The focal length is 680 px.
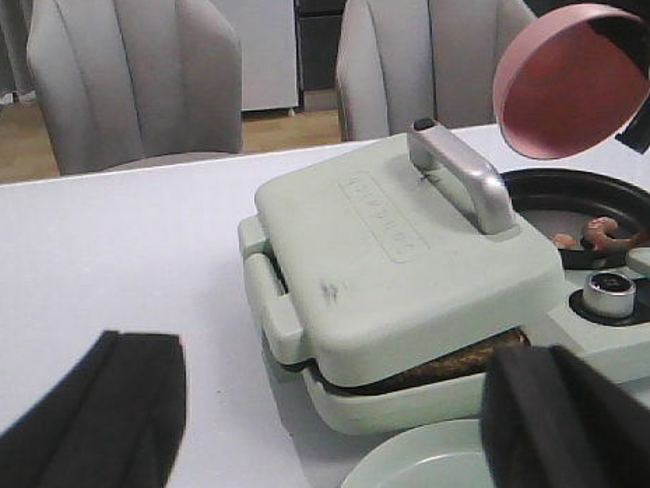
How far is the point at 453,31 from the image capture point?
143.9 cm

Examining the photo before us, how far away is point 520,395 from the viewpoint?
0.095 metres

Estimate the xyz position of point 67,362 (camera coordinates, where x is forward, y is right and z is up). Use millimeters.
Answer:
(555, -204, -94)

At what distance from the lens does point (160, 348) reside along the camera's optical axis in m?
0.101

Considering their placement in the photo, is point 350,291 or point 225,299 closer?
point 350,291

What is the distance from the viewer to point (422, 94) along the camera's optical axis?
4.809 feet

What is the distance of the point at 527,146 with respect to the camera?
21.90 inches

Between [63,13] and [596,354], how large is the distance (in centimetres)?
149.3

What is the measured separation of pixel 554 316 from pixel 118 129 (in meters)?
1.438

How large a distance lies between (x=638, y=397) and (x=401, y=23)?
3.591ft

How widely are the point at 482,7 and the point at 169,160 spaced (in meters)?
0.850

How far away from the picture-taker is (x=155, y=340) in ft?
0.342

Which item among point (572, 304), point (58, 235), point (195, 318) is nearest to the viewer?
point (572, 304)

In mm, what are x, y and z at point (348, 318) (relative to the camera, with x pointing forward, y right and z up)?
(414, 14, -45)

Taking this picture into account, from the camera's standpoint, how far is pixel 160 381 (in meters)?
0.094

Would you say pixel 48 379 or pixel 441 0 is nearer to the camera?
pixel 48 379

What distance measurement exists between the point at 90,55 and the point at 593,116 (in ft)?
4.478

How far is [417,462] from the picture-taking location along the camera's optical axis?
432mm

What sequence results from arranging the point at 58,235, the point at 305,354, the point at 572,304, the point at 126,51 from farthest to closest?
the point at 126,51, the point at 58,235, the point at 572,304, the point at 305,354

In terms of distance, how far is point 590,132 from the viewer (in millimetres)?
555

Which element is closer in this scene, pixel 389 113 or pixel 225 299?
pixel 225 299

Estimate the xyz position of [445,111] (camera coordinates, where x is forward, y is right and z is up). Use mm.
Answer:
(1482, 262, 290)

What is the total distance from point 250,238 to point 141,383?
1.503ft
